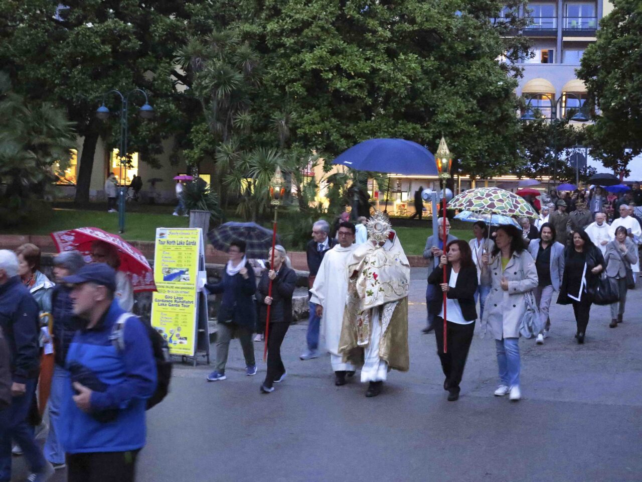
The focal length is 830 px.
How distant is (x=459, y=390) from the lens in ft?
26.9

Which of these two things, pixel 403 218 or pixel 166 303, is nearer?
pixel 166 303

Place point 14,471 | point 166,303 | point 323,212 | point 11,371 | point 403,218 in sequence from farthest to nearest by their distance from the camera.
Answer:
point 403,218 → point 323,212 → point 166,303 → point 14,471 → point 11,371

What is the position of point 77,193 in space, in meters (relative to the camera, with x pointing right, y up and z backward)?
(-10.35, 2.04, -35.19)

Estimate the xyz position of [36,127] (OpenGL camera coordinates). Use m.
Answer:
(-9.36, 3.74, -27.20)

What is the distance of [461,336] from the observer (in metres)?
8.04

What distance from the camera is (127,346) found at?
3676 millimetres

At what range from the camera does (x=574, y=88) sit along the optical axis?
55750mm

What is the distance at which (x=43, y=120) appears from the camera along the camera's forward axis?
27281 mm

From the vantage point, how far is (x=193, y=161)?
96.2 feet

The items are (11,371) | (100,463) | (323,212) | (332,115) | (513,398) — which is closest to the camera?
(100,463)

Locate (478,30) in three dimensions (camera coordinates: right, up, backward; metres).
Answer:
(5.62, 7.52, -29.55)

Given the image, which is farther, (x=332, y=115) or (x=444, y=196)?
(x=332, y=115)

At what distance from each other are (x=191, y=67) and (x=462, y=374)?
73.8ft

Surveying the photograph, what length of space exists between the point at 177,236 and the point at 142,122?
2215 cm

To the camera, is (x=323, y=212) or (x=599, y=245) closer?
(x=599, y=245)

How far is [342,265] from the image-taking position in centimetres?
941

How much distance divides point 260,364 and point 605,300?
4791 mm

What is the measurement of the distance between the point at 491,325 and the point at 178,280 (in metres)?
4.06

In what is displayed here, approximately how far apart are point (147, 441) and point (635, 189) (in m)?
25.9

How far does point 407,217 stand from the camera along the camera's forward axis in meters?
35.4

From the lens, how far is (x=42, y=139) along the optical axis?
27.0m

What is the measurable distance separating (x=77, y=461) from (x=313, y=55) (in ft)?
78.9
